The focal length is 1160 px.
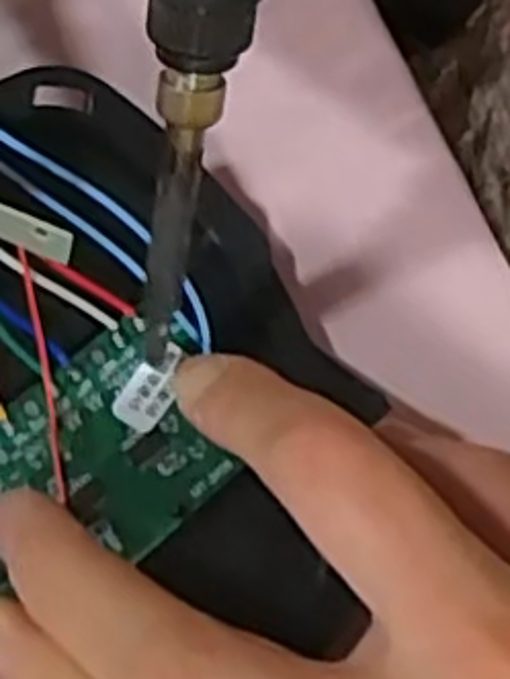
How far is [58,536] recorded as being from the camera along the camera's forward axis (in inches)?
8.65

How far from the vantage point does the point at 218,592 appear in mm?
247

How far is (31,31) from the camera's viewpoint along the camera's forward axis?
278 mm

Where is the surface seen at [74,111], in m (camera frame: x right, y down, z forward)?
(-0.037, -0.047, 0.236)

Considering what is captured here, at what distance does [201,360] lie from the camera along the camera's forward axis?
0.813 ft

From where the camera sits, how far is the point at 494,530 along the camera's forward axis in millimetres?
237

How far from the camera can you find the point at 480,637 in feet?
0.66

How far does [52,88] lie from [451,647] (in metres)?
0.13

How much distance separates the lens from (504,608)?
0.20 metres

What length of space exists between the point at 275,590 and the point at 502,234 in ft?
0.35

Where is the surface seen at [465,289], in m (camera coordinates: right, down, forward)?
(0.049, -0.012, 0.277)

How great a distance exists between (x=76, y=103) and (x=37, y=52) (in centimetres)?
4.9

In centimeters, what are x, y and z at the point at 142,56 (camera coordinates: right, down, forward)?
(-2.8, -7.0, 28.1)

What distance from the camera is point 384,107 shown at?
0.933 ft

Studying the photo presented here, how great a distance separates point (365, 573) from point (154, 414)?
6.4 cm

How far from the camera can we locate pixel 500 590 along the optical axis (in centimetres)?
20.6

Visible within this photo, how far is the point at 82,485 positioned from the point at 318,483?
0.198 ft
